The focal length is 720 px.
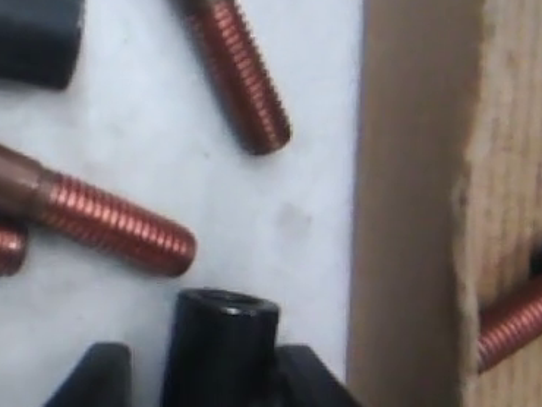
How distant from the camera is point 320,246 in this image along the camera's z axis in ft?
0.446

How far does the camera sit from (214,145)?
0.125 metres

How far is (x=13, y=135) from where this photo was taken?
0.109 metres

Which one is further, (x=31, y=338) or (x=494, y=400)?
(x=494, y=400)

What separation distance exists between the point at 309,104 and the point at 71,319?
0.187 feet

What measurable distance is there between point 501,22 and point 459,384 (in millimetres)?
76

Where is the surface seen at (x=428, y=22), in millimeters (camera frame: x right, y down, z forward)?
(25, -28, 116)

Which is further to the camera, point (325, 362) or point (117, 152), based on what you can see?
point (325, 362)

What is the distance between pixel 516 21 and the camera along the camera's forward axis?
0.149 metres

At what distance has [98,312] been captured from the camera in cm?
11.8

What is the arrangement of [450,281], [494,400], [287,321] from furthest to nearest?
[494,400]
[287,321]
[450,281]

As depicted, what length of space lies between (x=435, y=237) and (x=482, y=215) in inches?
1.58

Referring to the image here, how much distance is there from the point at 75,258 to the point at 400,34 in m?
0.066

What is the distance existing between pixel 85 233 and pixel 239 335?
1.12 inches

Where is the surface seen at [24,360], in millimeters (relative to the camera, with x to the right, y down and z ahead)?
(-40, 26, 114)

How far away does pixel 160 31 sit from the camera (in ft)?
0.390

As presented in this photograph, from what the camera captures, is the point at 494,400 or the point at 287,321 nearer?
the point at 287,321

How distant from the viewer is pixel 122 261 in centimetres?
11.9

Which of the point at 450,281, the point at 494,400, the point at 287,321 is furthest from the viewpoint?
the point at 494,400

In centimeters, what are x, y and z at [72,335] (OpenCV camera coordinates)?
(-3.3, 2.2, 11.7)

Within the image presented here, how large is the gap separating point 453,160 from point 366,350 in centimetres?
4.2

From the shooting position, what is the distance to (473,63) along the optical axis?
0.106 metres

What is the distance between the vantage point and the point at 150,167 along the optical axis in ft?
0.394
